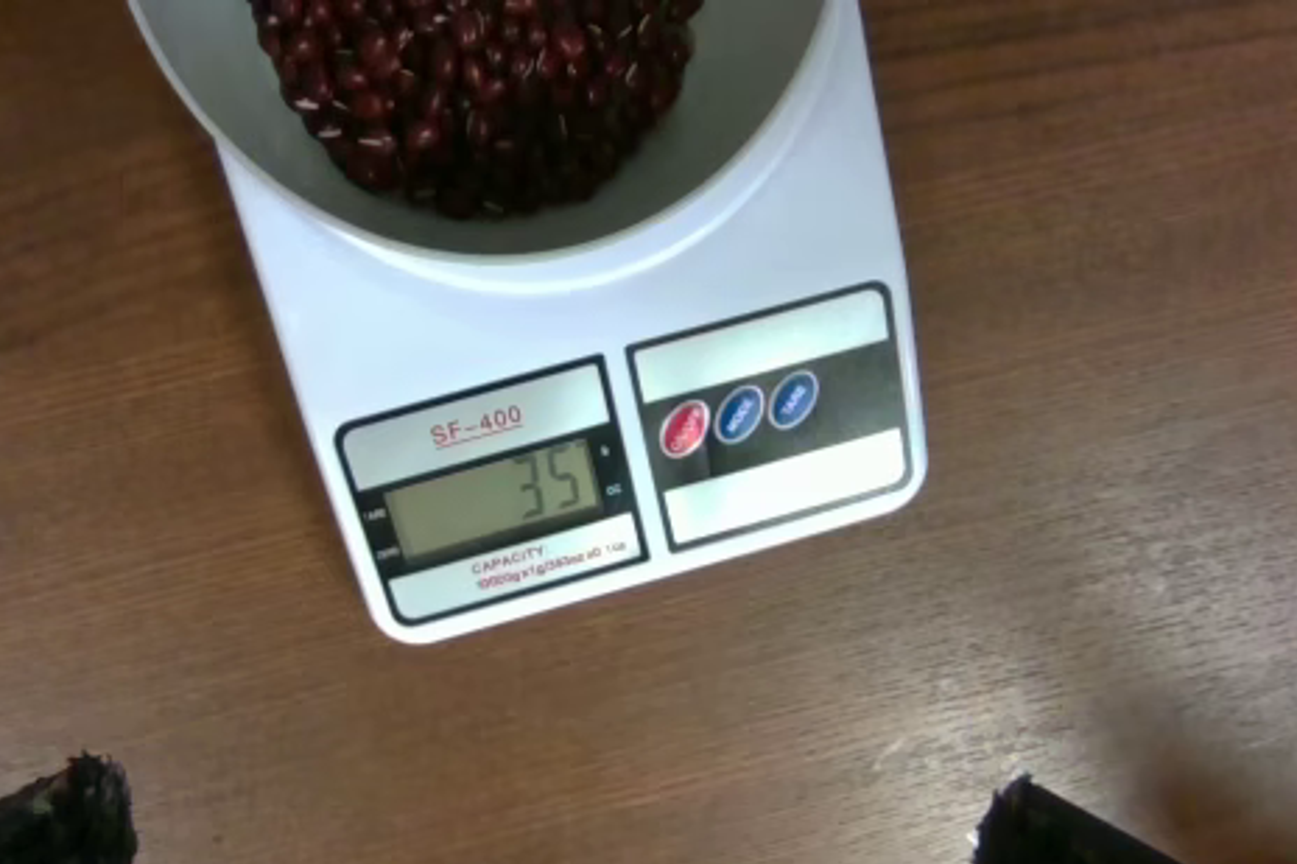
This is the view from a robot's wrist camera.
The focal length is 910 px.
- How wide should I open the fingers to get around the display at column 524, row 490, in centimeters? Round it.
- Around 2cm, I'd say.
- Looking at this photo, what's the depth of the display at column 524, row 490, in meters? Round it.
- Maybe 0.23m.
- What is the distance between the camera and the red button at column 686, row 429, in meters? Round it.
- Maybe 0.23m.
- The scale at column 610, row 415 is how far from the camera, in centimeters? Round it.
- Depth: 23cm.
